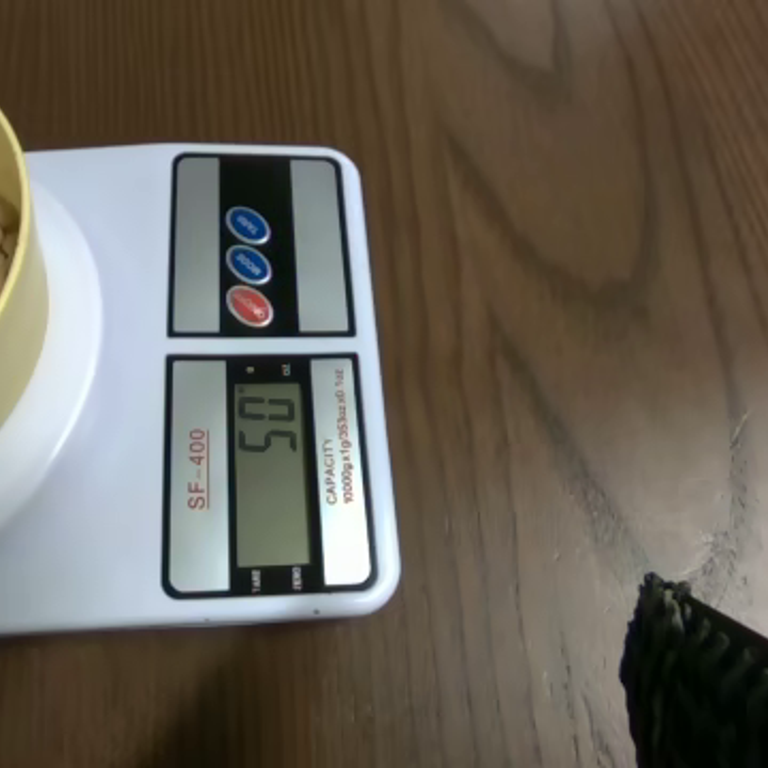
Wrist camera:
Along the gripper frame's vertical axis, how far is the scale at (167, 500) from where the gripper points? Shift 3.7 centimeters down.
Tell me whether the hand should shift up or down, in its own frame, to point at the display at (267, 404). It's down.
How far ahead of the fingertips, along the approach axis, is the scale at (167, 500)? Around 8.2 centimeters forward.
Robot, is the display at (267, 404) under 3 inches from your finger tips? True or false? false
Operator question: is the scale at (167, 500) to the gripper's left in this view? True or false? true
